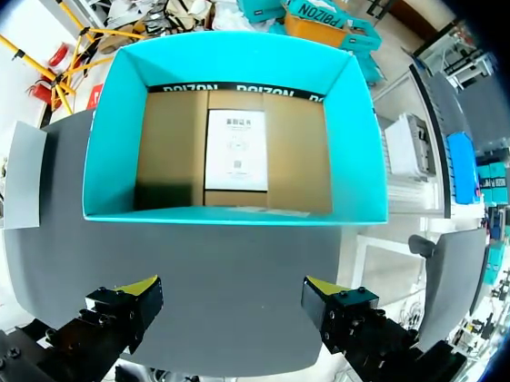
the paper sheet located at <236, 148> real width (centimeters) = 11.1
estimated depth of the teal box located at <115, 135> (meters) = 0.245
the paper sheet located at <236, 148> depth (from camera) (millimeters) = 347
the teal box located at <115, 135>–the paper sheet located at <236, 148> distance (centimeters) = 22.0
